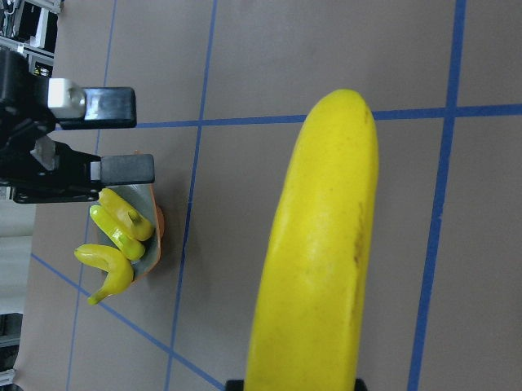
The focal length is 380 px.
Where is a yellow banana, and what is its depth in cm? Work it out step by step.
Pixel: (318, 261)
Opposite edges: (270, 237), (370, 249)
Size in the image = √((370 - 270)² + (249 - 237)²) = 101 px
Actual size ≈ 3.9 cm
Depth = focal length × actual size / size in the image = 380 × 3.9 / 101 = 14.7 cm
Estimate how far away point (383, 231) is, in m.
0.41
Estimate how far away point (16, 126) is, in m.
0.19
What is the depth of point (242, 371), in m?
0.53
